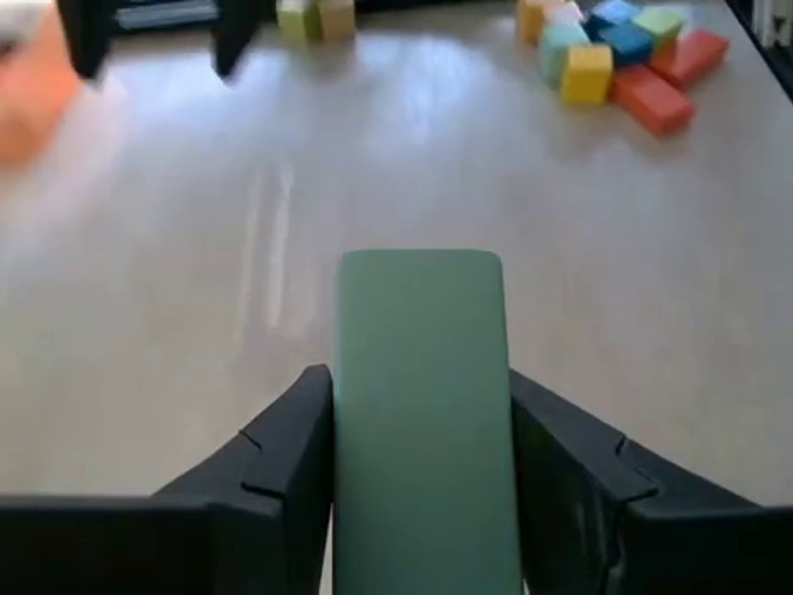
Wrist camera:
Versus the orange-red block at 651,99, is the teal block at 425,452 further right or further left in the image? Answer: Left.
Measured from the camera, is the teal block at 425,452 closer or farther than the orange-red block at 651,99? Answer: Closer.
In this gripper camera view, is the orange-red block at 651,99 too wide to fit between fingers that open to 48 millimetres? Yes or no? Answer: No.
The teal block at 425,452 won't move. To reach it, does the orange-red block at 651,99 go up or down in the image? Answer: Down.
